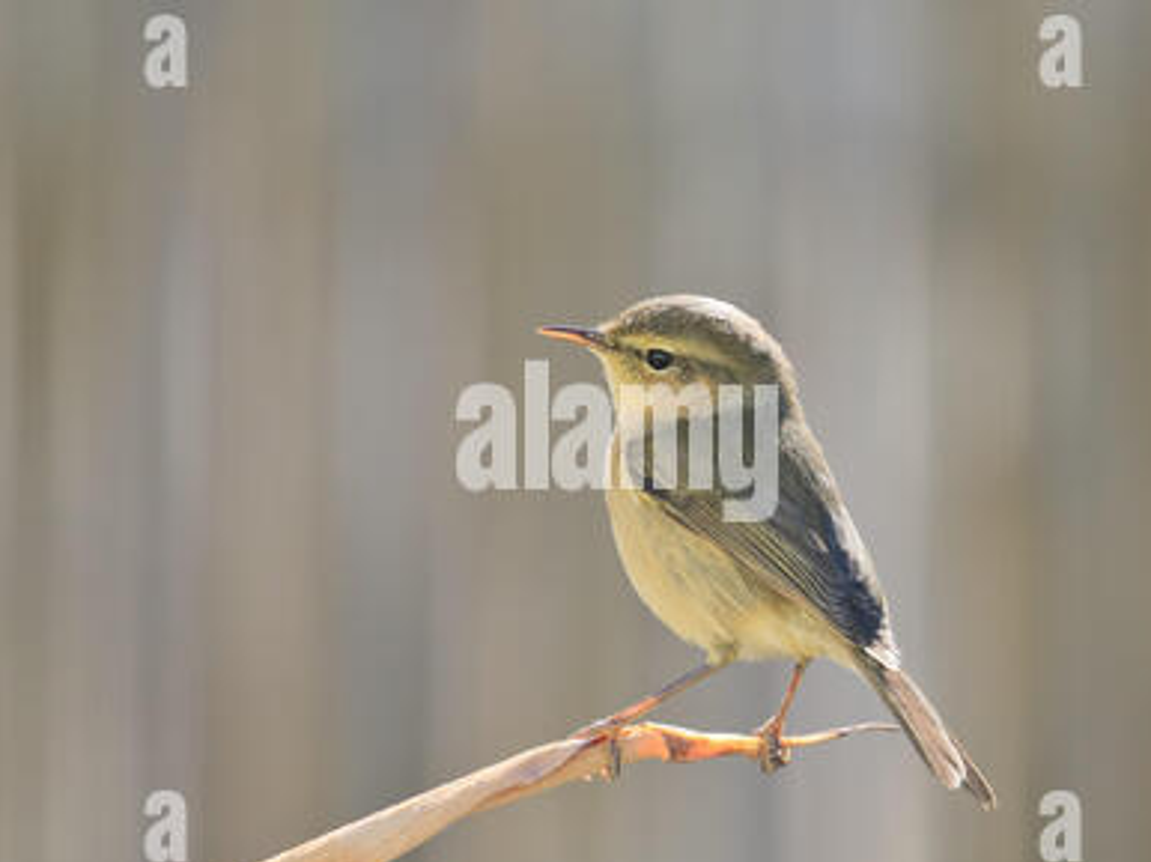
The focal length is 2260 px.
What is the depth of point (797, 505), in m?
0.37
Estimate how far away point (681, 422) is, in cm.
37.2
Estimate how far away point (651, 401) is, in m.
0.37
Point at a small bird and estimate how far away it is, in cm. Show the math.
Position in the image: (743, 559)
Edge pixels: (618, 314), (982, 803)
Apparent size = √((982 − 618)² + (803 − 314)²) = 610 px
True size ≈ 10.0 cm
Distance from the camera = focal length × true size / apparent size = 2260 × 10.0 / 610 = 37.0 cm
